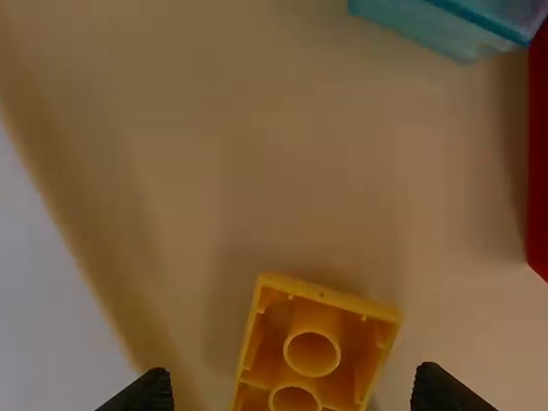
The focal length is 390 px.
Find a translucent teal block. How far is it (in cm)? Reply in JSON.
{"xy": [454, 20], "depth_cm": 6.7}
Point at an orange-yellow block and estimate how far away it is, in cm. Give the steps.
Pixel: (309, 379)
Edges: (236, 375), (365, 406)
Span in pixels = sqrt((365 - 236)**2 + (406 - 375)**2) = 133 px
Actual span ~ 3.2 cm
Depth = focal length * actual span / span in pixels = 390 * 3.2 / 133 = 9.4 cm
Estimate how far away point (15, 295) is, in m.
0.130
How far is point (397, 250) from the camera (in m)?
0.103
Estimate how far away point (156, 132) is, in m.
0.101
